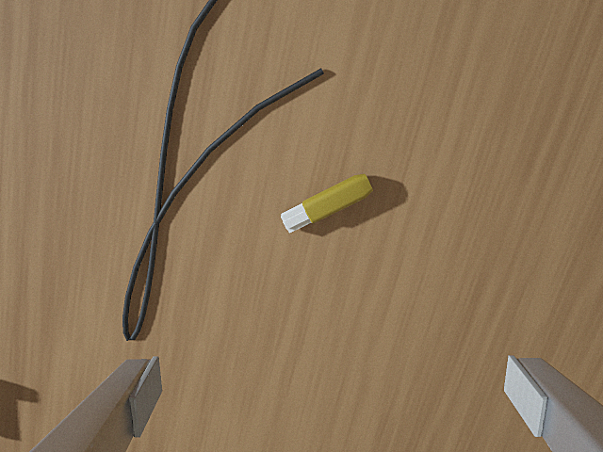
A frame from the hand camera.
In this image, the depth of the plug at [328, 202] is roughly 26.8 cm.
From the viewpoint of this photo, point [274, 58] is 25.8 cm away.
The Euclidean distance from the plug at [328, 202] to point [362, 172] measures 2.9 cm.
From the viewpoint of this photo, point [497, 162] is 27.3 cm away.
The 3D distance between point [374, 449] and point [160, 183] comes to 23.8 cm.
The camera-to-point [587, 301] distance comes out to 29.7 cm.
